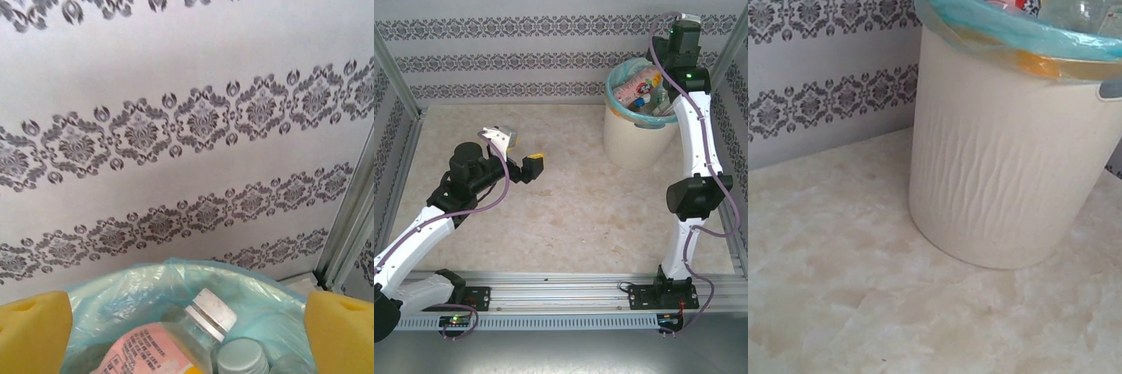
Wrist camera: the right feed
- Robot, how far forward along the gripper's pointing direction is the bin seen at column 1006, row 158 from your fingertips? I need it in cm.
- Approx. 31.8 cm
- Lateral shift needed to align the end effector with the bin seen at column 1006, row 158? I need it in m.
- Right 0.047 m
